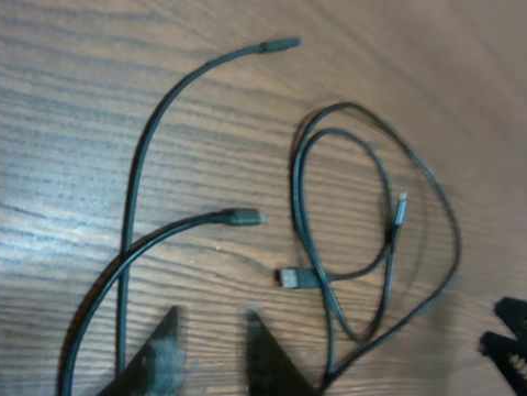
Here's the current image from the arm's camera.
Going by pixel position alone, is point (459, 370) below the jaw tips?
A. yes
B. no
A

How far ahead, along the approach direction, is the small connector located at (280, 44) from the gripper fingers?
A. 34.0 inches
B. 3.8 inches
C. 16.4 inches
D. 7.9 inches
D

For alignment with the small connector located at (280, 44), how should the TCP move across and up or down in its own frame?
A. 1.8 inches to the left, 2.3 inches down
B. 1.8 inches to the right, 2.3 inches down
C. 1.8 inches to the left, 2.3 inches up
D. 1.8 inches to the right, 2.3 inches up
D

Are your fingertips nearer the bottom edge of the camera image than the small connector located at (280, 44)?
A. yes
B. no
A

